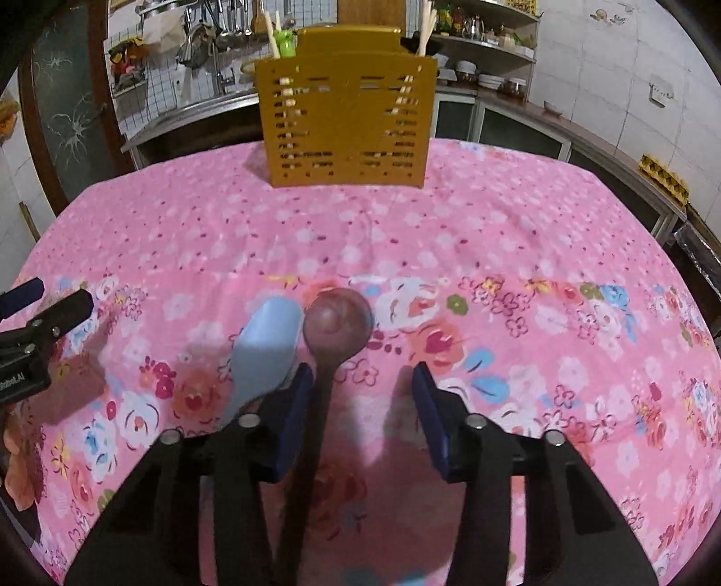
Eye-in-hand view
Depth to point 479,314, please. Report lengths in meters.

0.154

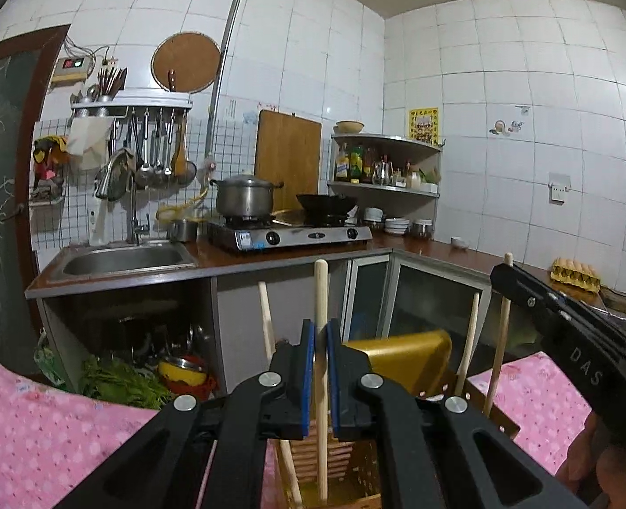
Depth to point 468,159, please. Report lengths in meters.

1.494

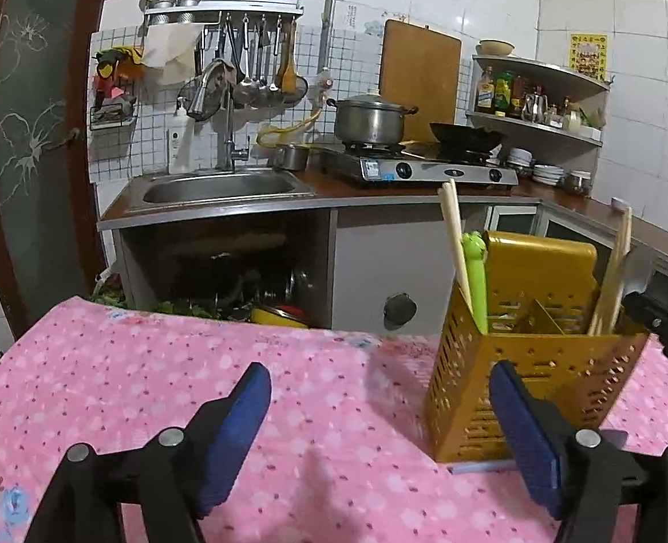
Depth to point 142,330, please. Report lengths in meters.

0.372

